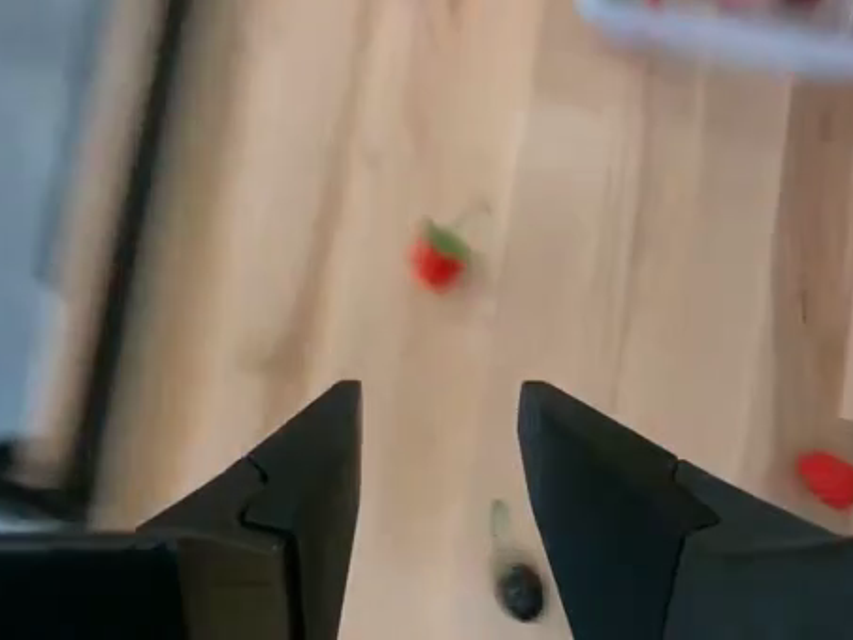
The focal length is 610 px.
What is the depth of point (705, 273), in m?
0.31
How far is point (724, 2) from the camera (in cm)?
31.8
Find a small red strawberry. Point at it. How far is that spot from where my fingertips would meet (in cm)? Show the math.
Where the fingertips would meet: pixel (452, 414), depth ≈ 11.0 cm
Small red strawberry: pixel (439, 247), depth ≈ 30.8 cm
Ahead = object depth - fingertip depth = 30.8 - 11.0 = 19.8 cm
Right of the fingertips ≈ 1.2 cm
Down from the fingertips ≈ -4.9 cm
Total distance = √(ahead² + right² + down²) = √(19.8² + 1.2² + (-4.9)²) = 20.4 cm
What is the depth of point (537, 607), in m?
0.30
